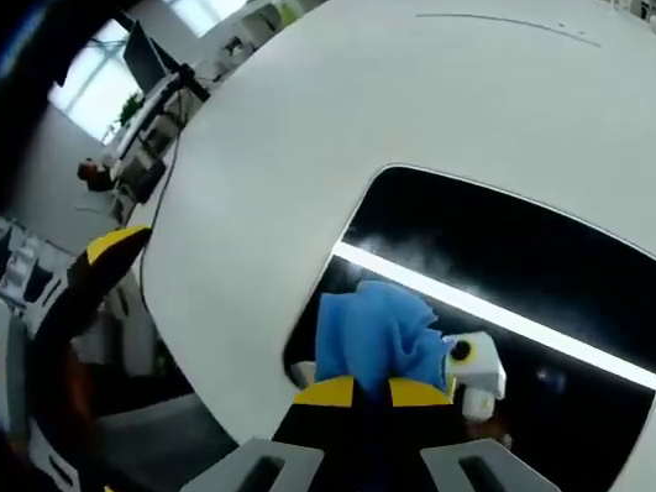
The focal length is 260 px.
larger camera distance the white round table at <442, 97> or the blue cleaning cloth at <376, 330>: the white round table
larger camera distance the surface at <158, 182> or the surface at <535, 357>: the surface at <158, 182>
larger camera distance the surface at <206, 390> or the surface at <503, 177>: the surface at <206, 390>
larger camera distance the surface at <229, 331> or the surface at <467, 281>: the surface at <229, 331>
estimated depth of the surface at <226, 365>: 18.3 cm
straight-line distance the white round table at <442, 97> to the blue cleaning cloth at <376, 330>: 20.2 cm
dist the surface at <503, 177> to the surface at <158, 182>: 56.2 cm
